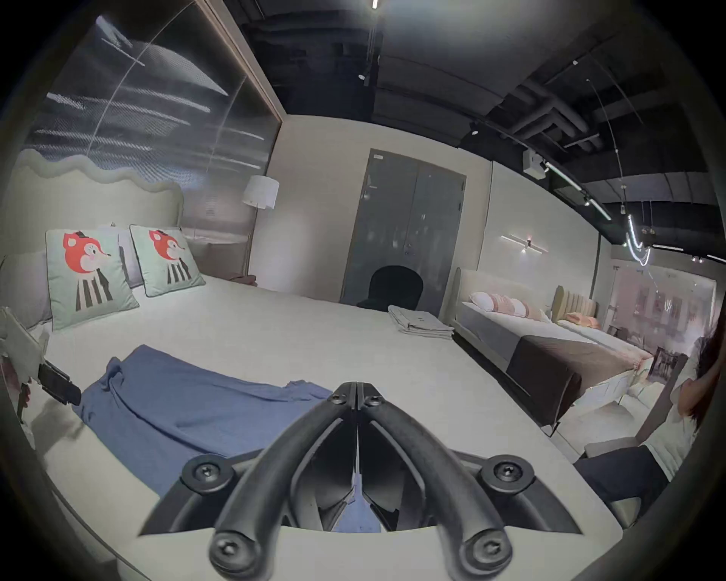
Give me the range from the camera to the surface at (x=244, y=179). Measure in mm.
About 2084 mm.
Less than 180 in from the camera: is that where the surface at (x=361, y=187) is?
Yes.
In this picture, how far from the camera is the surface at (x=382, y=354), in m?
About 0.728 m.
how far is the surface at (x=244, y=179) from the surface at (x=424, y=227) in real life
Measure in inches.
About 95.0 in.
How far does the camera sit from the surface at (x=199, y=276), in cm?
About 100.0 cm.
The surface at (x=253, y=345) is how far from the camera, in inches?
About 23.0 in.
